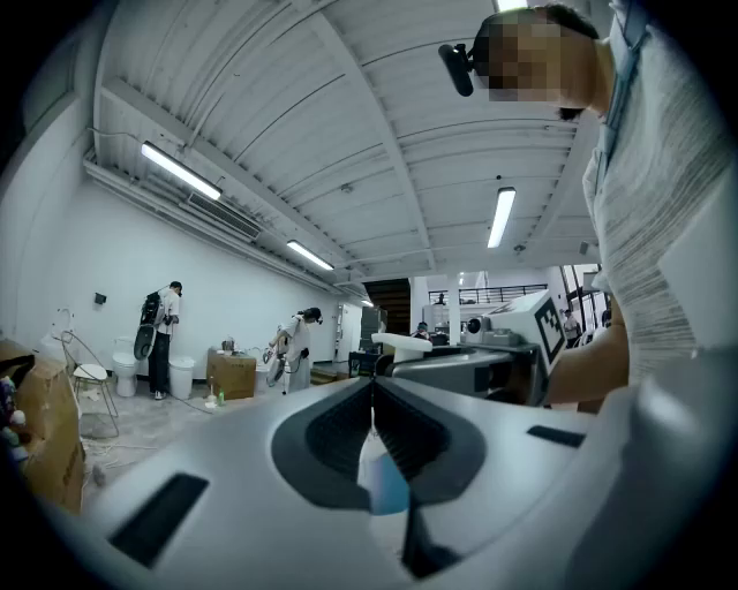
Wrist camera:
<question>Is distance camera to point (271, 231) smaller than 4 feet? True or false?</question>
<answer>false</answer>
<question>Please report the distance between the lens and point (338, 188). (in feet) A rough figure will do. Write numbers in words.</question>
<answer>six feet</answer>
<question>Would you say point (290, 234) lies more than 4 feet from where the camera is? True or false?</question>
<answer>true</answer>
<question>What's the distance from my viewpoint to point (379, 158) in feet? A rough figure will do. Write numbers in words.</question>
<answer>five feet</answer>
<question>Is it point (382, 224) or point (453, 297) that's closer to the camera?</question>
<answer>point (382, 224)</answer>
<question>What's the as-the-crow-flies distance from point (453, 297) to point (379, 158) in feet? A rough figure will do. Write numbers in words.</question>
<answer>nine feet</answer>
